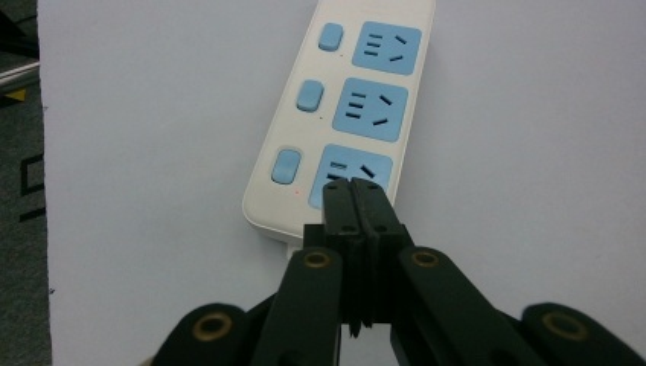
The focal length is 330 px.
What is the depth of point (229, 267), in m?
0.176
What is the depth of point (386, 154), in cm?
16.2
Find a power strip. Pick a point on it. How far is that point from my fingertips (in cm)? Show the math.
Where the fingertips would meet: pixel (351, 205), depth: about 11.4 cm
Power strip: pixel (340, 128), depth: about 16.8 cm
Ahead = object depth - fingertip depth = 16.8 - 11.4 = 5.4 cm
Right of the fingertips: about -0.1 cm
Down from the fingertips: about -3.5 cm
Straight-line distance = sqrt(ahead^2 + right^2 + down^2) = sqrt(5.4^2 + (-0.1)^2 + (-3.5)^2) = 6.4 cm
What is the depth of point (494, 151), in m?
0.192
